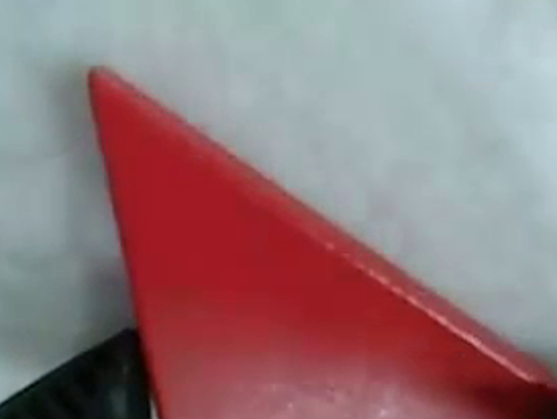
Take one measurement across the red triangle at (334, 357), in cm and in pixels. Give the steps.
True size ≈ 4.2 cm
Opposite edges: (156, 396), (481, 326)
Size in pixels = sqrt((481 - 156)^2 + (396 - 326)^2) = 332 px
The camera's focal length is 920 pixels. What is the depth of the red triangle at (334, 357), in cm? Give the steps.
Distance from the camera = focal length * true size / size in pixels = 920 * 4.2 / 332 = 11.6 cm
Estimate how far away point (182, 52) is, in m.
0.106
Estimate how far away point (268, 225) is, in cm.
11.1
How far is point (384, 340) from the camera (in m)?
0.114
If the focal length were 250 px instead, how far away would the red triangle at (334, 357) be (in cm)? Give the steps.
Distance from the camera = focal length * true size / size in pixels = 250 * 4.2 / 332 = 3.2 cm
